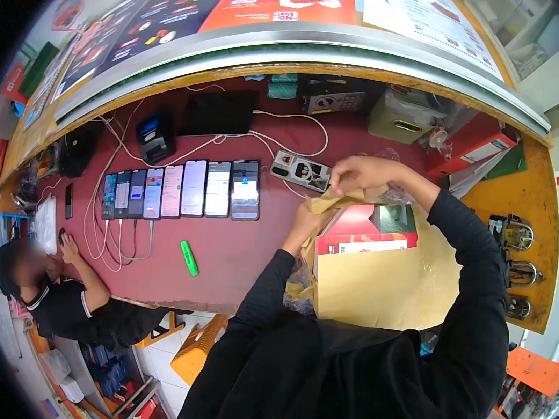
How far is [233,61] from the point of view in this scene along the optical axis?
0.225 m

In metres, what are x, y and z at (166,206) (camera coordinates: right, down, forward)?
(-0.350, -0.012, 0.599)

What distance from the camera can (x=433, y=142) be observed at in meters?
0.465

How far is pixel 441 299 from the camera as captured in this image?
33.8 centimetres

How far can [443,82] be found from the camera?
0.582ft

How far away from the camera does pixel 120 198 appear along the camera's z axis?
1.998 feet

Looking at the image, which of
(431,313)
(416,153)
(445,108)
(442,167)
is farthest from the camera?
(416,153)

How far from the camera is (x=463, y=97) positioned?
0.155 meters

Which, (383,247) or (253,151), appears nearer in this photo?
(383,247)

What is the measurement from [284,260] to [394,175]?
10.56 inches

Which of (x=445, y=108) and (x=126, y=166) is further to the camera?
(x=126, y=166)

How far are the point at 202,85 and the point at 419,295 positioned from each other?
32.38 inches

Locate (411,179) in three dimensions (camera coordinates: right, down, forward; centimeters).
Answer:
(21.4, -5.2, 30.3)

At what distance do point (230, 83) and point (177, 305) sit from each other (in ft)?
2.429

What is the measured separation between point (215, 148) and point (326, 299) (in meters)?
0.511

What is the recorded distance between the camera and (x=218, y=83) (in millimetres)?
617

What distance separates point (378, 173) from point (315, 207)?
0.477ft

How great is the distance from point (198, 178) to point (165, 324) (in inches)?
43.32

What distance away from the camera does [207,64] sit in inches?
9.12

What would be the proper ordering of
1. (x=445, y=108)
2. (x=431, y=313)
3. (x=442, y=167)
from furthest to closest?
(x=442, y=167) → (x=445, y=108) → (x=431, y=313)

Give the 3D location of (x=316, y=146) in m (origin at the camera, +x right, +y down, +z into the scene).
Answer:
(0.109, -0.191, 0.624)

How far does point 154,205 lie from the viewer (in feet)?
1.963
